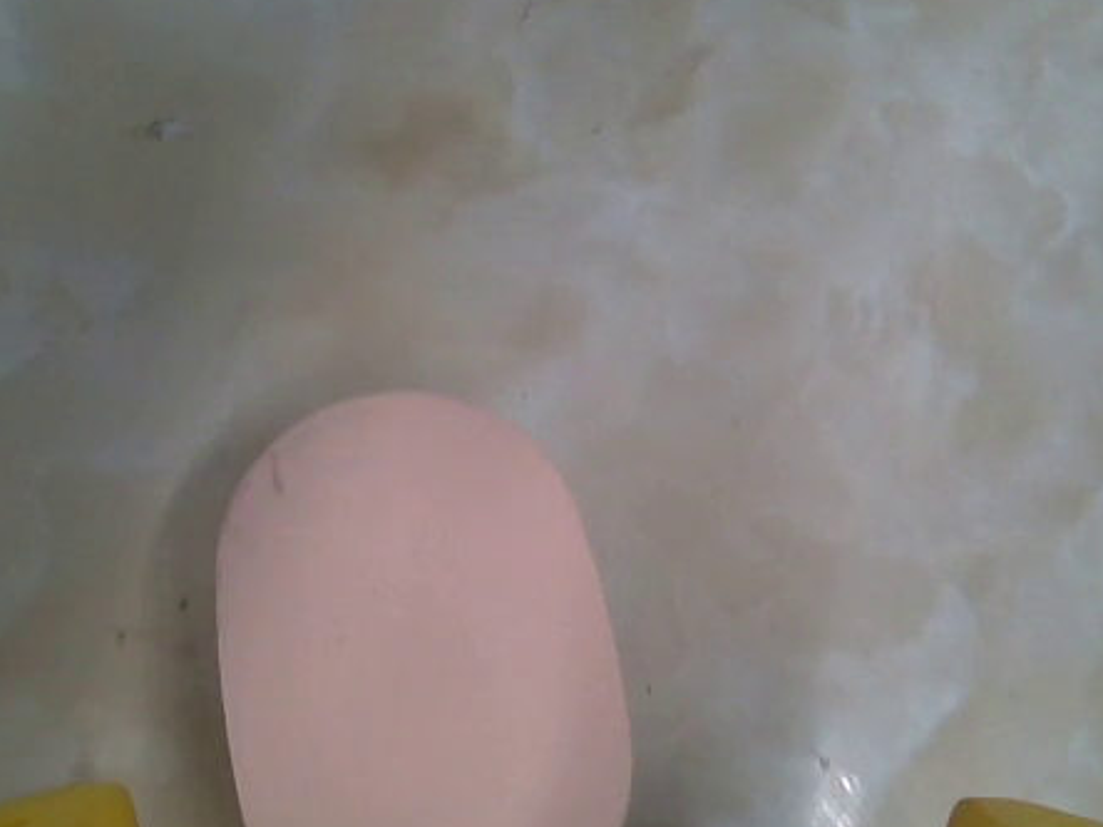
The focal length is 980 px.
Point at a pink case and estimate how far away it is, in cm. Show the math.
Position in the image: (423, 681)
Edge pixels: (227, 718), (615, 644)
Apparent size = √((615 − 227)² + (718 − 644)²) = 395 px
Actual size ≈ 3.9 cm
Depth = focal length × actual size ÷ apparent size = 980 × 3.9 ÷ 395 = 9.7 cm
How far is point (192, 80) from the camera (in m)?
0.148
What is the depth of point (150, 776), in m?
0.114
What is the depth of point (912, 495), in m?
0.143
